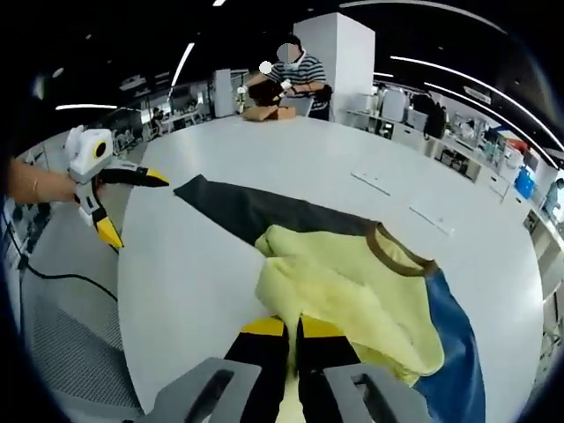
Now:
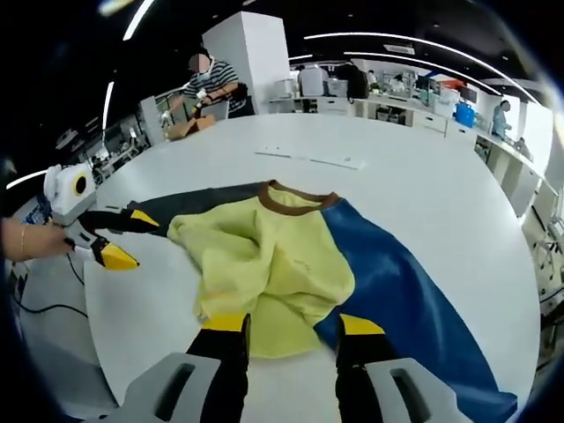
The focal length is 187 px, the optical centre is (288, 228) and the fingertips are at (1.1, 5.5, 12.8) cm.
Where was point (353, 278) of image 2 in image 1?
[443, 357]
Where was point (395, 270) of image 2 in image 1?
[463, 352]
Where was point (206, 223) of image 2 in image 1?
[305, 246]
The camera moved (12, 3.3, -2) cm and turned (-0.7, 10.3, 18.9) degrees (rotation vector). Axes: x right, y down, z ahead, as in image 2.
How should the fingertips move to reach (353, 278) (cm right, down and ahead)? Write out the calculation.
In image 1: (443, 357)
Lens distortion: too large to triangulate
Depth by eye ~ 16.2 cm
Right of the camera ~ 6.0 cm
Down from the camera ~ 4.7 cm
From the fingertips = (right, down, depth) - fingertips = (6.0, 4.7, 16.2) - (1.1, 5.5, 12.8) = (4.9, -0.8, 3.4) cm
Between the fingers? no
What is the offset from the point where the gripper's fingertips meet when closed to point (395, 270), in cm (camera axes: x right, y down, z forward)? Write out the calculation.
In image 1: (463, 352)
Lens distortion: too large to triangulate
Depth by eye ~ 18.0 cm
Right of the camera ~ 11.8 cm
Down from the camera ~ 4.7 cm
From the fingertips = (right, down, depth) - fingertips = (11.8, 4.7, 18.0) - (1.1, 5.5, 12.8) = (10.7, -0.8, 5.2) cm
Between the fingers? no
